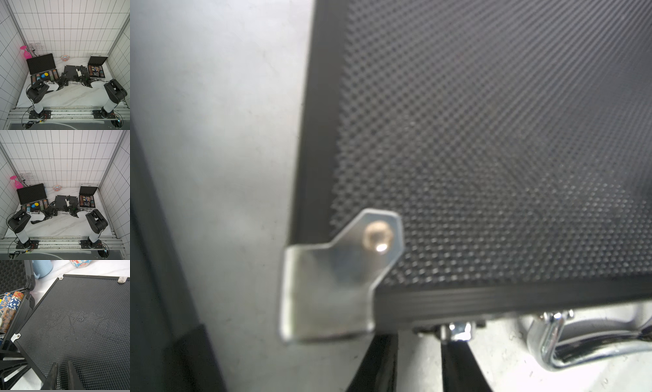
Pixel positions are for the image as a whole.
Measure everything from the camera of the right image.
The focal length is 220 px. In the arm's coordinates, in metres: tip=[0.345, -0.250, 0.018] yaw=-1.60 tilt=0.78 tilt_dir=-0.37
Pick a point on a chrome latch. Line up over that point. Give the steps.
Chrome latch: pixel (459, 330)
Where the gripper would land: (405, 319)
Offset right in the picture ~ 0.010 m
Offset up in the picture ~ 0.002 m
Picture right, in the arm's axes = (cos(yaw), sin(yaw)) = (cos(-1.60), sin(-1.60)) = (-0.029, -1.000)
Picture up, in the arm's axes = (-sin(yaw), cos(yaw)) = (1.000, -0.029)
Move = offset right * picture right + offset up * picture up = 0.010 * (-0.029, -1.000) + 0.002 * (1.000, -0.029) = (0.002, -0.010) m
Goal = tip + move = (0.345, -0.250) + (0.002, -0.010) = (0.347, -0.260) m
Length of the move = sqrt(0.002**2 + (-0.010)**2) = 0.010 m
Lined up before moving (within 0.02 m)? 0.010 < 0.02, so yes
